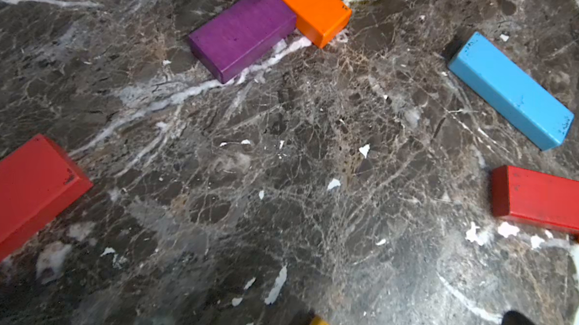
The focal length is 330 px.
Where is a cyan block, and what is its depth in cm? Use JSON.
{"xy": [481, 65], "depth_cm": 22.0}
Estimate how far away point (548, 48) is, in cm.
25.9
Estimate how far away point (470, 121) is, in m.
0.222
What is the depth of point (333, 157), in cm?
19.3
